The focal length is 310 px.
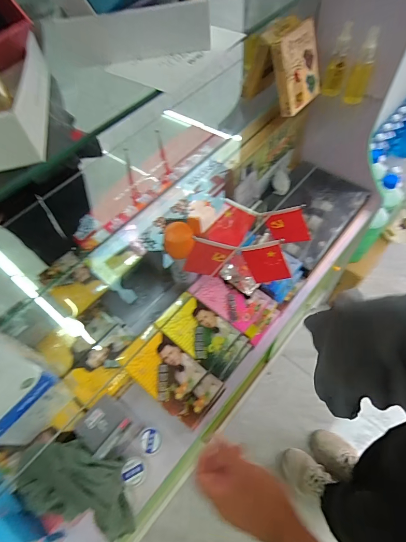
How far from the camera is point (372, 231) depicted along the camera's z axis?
105.0cm

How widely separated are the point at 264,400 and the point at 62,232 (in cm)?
104.9

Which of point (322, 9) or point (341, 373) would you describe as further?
point (322, 9)

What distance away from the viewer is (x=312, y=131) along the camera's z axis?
0.789 meters

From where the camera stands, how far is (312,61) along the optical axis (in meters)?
0.626

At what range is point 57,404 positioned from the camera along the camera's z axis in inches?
22.64

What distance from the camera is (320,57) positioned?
0.645 metres

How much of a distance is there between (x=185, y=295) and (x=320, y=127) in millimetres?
532

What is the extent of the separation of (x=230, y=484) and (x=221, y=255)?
37.7 cm

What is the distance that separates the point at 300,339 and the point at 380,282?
460 mm

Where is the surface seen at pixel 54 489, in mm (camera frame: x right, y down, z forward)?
(-236, 347, 493)

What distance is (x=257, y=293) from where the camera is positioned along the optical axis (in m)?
0.703

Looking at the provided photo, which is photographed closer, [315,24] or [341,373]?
[341,373]

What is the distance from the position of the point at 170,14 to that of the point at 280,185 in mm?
664

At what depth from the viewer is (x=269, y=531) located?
1.103ft

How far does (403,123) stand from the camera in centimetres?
157.2

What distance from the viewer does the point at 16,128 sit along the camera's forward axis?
168 mm

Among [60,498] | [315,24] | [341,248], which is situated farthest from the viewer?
[341,248]

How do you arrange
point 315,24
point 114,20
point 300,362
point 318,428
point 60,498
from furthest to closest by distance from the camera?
point 300,362
point 318,428
point 315,24
point 60,498
point 114,20

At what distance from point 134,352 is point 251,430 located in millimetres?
724

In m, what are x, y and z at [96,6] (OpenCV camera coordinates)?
(-0.075, -0.185, 0.218)

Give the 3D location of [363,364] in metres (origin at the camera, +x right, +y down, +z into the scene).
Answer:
(0.221, 0.129, 0.429)
